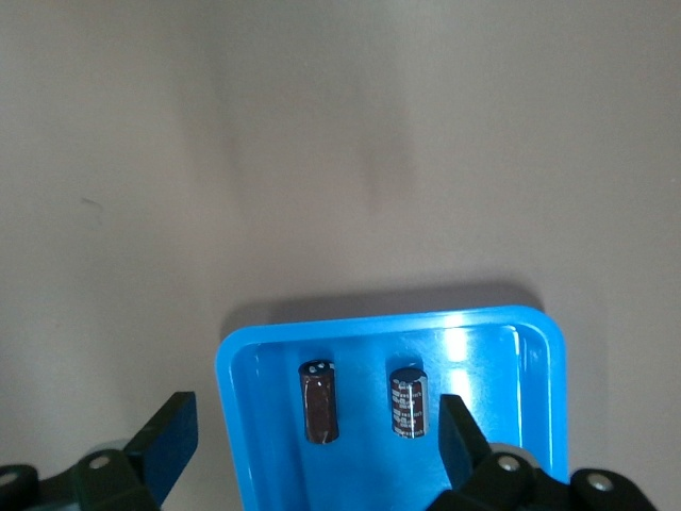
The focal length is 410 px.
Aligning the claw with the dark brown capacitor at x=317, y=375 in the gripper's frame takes 11 mm to the left and 41 mm down.
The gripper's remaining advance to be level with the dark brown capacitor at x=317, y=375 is 155 mm.
